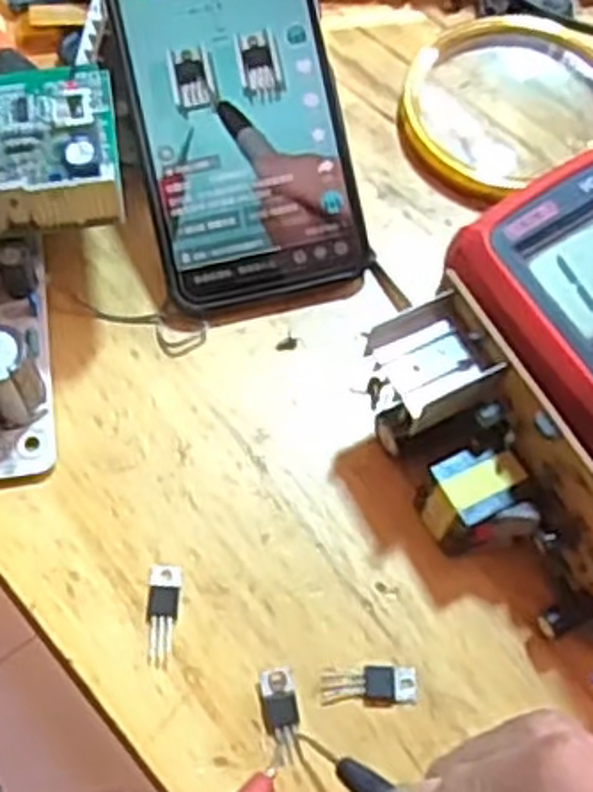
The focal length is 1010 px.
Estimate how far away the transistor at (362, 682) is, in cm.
31.5
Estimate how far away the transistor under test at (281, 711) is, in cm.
31.2
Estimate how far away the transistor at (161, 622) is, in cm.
32.9
